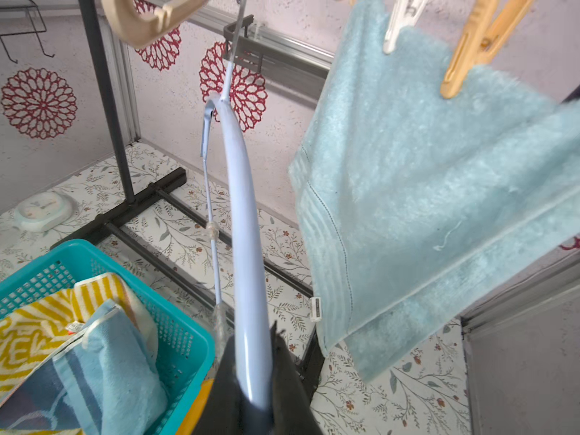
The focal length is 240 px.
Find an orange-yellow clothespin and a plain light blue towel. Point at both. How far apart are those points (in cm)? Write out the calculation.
Orange-yellow clothespin: pixel (483, 38), depth ≈ 15.5 cm
Plain light blue towel: pixel (440, 189), depth ≈ 17.1 cm
Gap across the image ≈ 9.0 cm
Depth gap = 17.1 − 15.5 = 1.6 cm
Straight-line distance = √(gap across the image² + depth gap²) = √(9.0² + 1.6²) = 9.1 cm
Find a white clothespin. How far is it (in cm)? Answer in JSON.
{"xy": [396, 21], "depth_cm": 21.7}
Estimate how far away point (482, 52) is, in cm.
15.6
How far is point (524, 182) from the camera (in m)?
0.129
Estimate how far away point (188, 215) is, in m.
0.670
